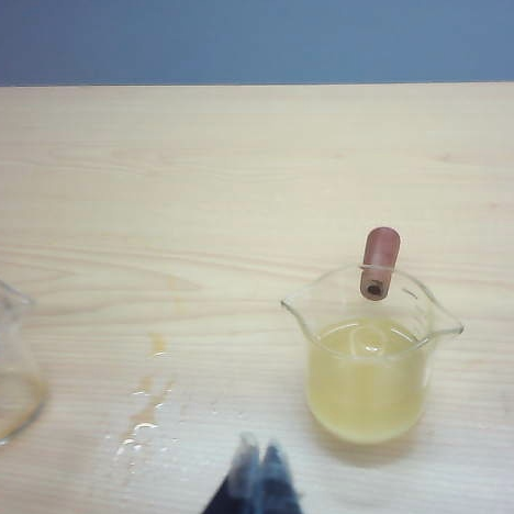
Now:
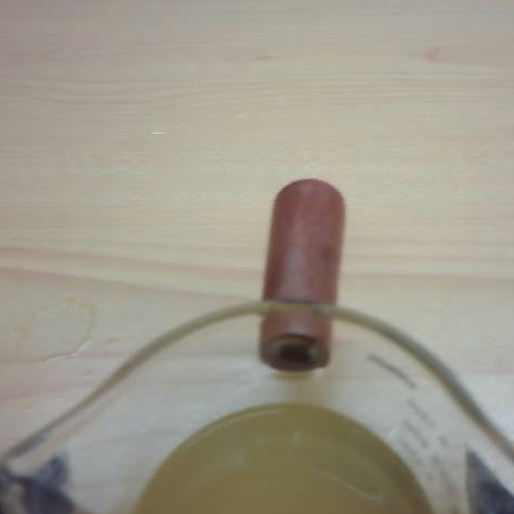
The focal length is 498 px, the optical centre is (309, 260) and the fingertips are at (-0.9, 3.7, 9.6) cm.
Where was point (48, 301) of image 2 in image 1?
[236, 278]
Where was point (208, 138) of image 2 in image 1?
[307, 203]
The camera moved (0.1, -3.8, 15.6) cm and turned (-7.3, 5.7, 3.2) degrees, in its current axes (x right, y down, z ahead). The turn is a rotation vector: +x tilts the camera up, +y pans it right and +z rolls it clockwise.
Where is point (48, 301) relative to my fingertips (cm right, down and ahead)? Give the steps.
Same point in image 1: (236, 278)
Lens distortion: small
Without the rotation = (236, 278) rotated by (7.3, -5.7, -3.2) degrees = (183, 220)
Shift in x = 183 - 48 = 135 px
Pixels from centre = 183 - 309 = -126 px
Depth = (focal length * move right - pixels from centre * move ahead) / shift = (498 * 0.1 - (-126) * 15.6) / 135 = (49.8 - (-1965.6)) / 135 = 2015.4 / 135 = 14.9 cm
Right of the camera = (x - centre x) * depth / focal length = (48 - 309) * 14.9 / 498 = -7.8 cm
Down from the camera = (y - centre y) * depth / focal length = (301 - 260) * 14.9 / 498 = 1.2 cm
Offset = (right, down, depth) - fingertips = (-7.8, 1.2, 14.9) - (-0.9, 3.7, 9.6) = (-6.9, -2.5, 5.3) cm
Is that point where the fingertips would close? no
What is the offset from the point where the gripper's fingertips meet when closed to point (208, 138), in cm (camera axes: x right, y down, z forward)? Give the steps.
Same point in image 1: (307, 203)
Lens distortion: small
Without the rotation = (307, 203) rotated by (7.3, -5.7, -3.2) degrees = (252, 138)
Shift in x = 252 - 208 = 44 px
Pixels from centre = 252 - 309 = -57 px
Depth = (focal length * move right - pixels from centre * move ahead) / shift = (498 * 0.1 - (-57) * 15.6) / 44 = (49.8 - (-889.2)) / 44 = 939 / 44 = 21.3 cm
Right of the camera = (x - centre x) * depth / focal length = (208 - 309) * 21.3 / 498 = -4.3 cm
Down from the camera = (y - centre y) * depth / focal length = (138 - 260) * 21.3 / 498 = -5.2 cm
Offset = (right, down, depth) - fingertips = (-4.3, -5.2, 21.3) - (-0.9, 3.7, 9.6) = (-3.4, -8.9, 11.7) cm
Is that point where the fingertips would close? no
